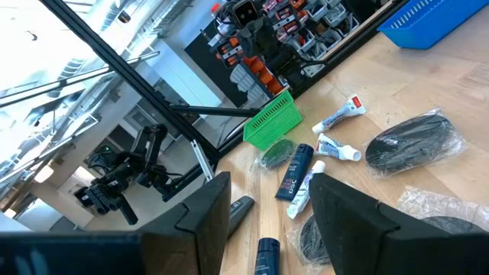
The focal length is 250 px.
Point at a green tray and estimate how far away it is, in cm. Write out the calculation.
Pixel: (279, 118)
Opposite edges: (250, 142), (294, 104)
Size in pixels = sqrt((294 - 250)**2 + (142 - 104)**2) = 58 px
Physical size ~ 13.6 cm
Distance from the camera = focal length * physical size / size in pixels = 250 * 13.6 / 58 = 58.6 cm
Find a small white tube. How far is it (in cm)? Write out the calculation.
Pixel: (352, 109)
Opposite edges: (312, 127), (361, 103)
Size in pixels = sqrt((361 - 312)**2 + (127 - 103)**2) = 55 px
Physical size ~ 9.6 cm
Distance from the camera = focal length * physical size / size in pixels = 250 * 9.6 / 55 = 43.6 cm
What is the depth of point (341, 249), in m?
0.079
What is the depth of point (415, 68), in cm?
41.0
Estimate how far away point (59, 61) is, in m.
3.656
